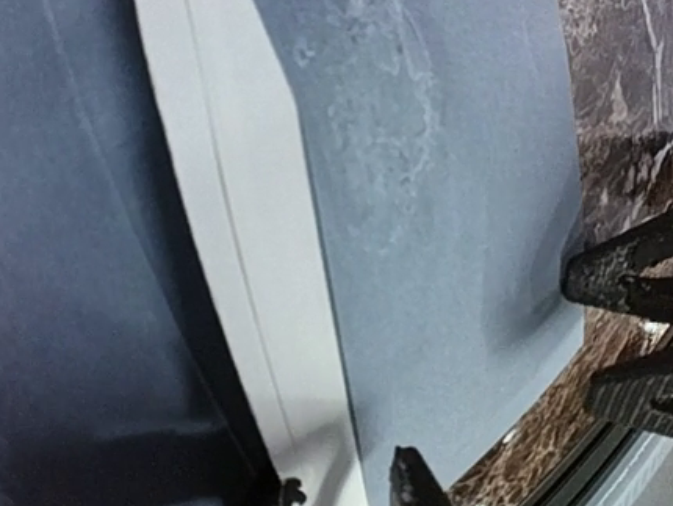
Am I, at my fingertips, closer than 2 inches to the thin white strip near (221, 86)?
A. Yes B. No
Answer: B
